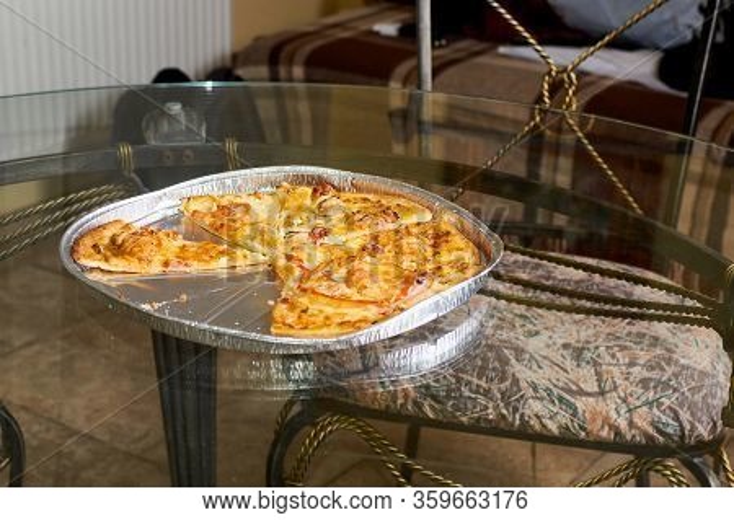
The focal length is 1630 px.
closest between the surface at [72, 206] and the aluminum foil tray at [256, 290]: aluminum foil tray at [256, 290]
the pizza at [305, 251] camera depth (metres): 1.34
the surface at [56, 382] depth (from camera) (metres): 1.18
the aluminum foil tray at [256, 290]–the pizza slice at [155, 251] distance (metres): 0.10
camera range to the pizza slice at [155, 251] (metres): 1.31
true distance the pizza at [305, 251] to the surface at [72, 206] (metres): 0.29
